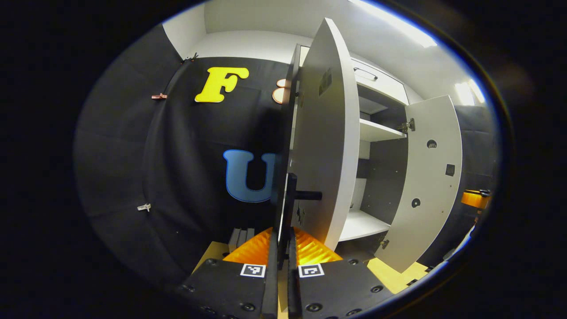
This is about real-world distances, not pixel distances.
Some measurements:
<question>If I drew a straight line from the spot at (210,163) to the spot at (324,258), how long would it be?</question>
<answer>25.1 centimeters</answer>
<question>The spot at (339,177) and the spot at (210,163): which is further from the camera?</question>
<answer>the spot at (210,163)</answer>
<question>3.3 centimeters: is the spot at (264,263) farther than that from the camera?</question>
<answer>yep</answer>
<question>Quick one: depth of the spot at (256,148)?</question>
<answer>25.7 centimeters</answer>
